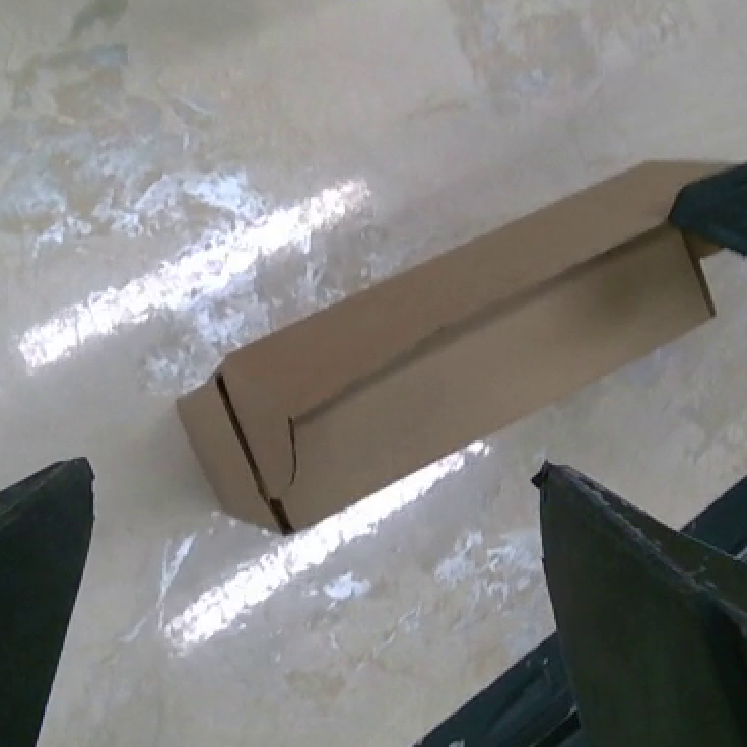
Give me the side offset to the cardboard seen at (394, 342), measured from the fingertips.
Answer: Right: 0.019m.
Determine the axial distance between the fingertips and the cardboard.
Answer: 0.067m.
